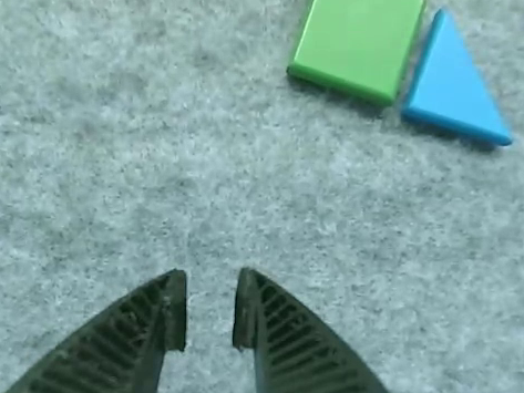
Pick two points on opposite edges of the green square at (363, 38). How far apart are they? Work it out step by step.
Real span ≈ 3.4 cm
Endpoints: (305, 19), (408, 53)
Apparent span = √((408 − 305)² + (53 − 19)²) = 108 px
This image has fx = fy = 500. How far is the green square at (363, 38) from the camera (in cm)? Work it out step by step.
Distance from the camera = focal length × real span ÷ apparent span = 500 × 3.4 ÷ 108 = 15.7 cm
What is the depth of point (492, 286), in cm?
15.9
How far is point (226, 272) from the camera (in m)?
0.161
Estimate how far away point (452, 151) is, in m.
0.164
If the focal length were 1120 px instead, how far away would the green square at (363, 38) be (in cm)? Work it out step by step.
Distance from the camera = focal length × real span ÷ apparent span = 1120 × 3.4 ÷ 108 = 35.3 cm
